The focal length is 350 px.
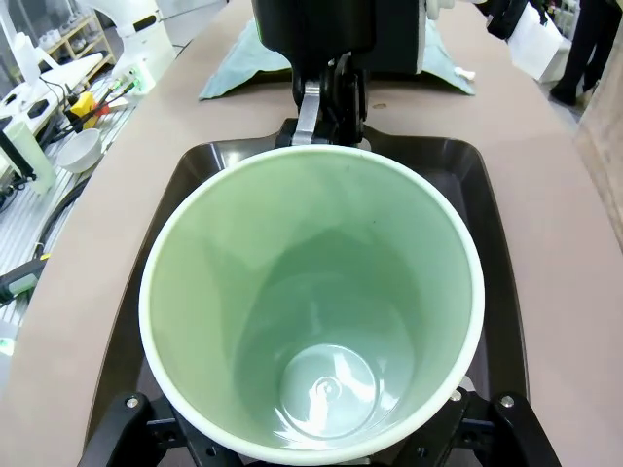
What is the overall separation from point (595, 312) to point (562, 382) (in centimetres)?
6.9

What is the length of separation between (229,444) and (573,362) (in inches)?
9.80

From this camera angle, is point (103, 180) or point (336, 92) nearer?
point (336, 92)

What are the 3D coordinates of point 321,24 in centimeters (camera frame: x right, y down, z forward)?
(0.3, -9.6, 13.6)

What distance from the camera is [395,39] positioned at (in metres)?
0.142

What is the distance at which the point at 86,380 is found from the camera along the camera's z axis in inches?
9.21

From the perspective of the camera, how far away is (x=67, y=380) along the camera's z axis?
234 millimetres

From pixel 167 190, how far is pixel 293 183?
214mm

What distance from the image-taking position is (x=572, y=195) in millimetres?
280

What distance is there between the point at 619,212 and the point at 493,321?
0.647ft

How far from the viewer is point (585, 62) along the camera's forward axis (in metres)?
1.483

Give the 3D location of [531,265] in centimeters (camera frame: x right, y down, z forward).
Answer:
(17.3, 1.9, 24.6)

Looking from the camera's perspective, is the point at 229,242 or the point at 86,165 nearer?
the point at 229,242

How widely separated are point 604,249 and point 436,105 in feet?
0.793

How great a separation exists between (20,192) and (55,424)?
712 millimetres

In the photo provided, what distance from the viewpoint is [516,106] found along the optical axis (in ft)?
1.191

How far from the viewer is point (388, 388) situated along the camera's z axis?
0.163 m

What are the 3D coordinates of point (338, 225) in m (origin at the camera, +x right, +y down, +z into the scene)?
(0.009, -0.006, 0.141)

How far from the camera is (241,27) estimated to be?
1.946 feet

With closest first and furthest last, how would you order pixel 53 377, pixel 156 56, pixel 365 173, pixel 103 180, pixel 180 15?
1. pixel 365 173
2. pixel 53 377
3. pixel 103 180
4. pixel 156 56
5. pixel 180 15

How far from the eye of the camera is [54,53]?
2148 millimetres

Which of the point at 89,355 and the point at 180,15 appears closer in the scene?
the point at 89,355

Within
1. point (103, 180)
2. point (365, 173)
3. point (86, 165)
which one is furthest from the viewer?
point (86, 165)
